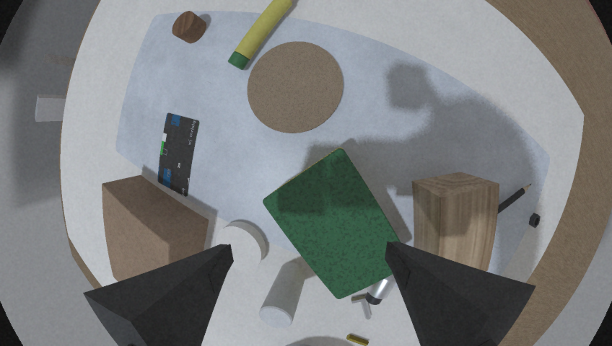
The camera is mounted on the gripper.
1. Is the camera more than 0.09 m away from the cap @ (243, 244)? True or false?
True
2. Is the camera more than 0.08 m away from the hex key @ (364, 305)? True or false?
True
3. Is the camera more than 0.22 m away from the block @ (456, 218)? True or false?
False
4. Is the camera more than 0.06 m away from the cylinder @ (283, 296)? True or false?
True
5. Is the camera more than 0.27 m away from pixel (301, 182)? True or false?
False
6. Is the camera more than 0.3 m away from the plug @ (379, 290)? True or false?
False
